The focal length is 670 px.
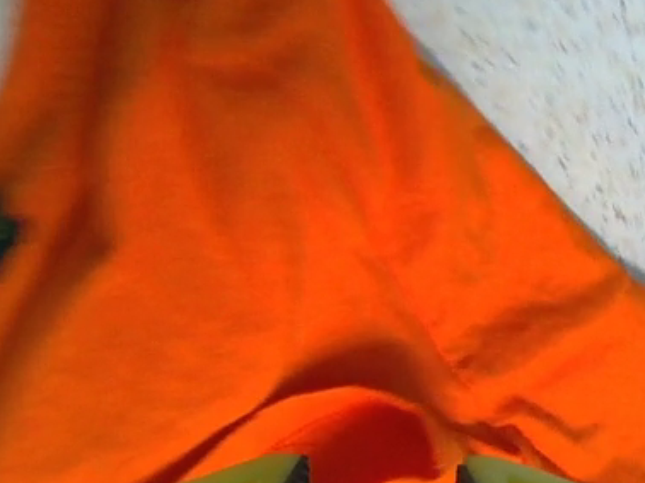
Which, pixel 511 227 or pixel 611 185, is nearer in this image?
pixel 511 227

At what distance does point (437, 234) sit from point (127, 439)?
11.1 centimetres

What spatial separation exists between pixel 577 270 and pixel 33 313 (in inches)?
7.33

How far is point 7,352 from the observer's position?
0.551ft

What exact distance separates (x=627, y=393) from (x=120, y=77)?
0.227 meters

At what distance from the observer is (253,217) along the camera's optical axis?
0.186 m

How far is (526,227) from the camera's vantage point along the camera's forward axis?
9.23 inches

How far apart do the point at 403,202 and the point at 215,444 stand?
0.091 meters

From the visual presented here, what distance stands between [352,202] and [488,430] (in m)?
0.101

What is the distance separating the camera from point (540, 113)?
240 mm

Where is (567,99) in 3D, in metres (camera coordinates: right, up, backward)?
(0.093, 0.054, -0.245)

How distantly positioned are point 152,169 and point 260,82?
36 mm

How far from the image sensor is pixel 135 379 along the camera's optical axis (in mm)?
181

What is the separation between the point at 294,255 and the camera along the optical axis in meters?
0.194

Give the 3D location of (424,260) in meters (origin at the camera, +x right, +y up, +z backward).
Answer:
(0.033, -0.006, -0.215)

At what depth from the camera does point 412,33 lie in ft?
0.700

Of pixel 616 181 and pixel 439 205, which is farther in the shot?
pixel 616 181

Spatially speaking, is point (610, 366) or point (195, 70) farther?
point (610, 366)

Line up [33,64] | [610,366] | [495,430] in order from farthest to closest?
[610,366]
[495,430]
[33,64]

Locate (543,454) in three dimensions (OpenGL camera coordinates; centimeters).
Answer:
(8.6, -8.3, -25.2)

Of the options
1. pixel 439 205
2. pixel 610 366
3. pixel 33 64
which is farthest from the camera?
pixel 610 366

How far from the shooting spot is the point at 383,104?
0.199 meters

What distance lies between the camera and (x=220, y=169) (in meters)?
0.180
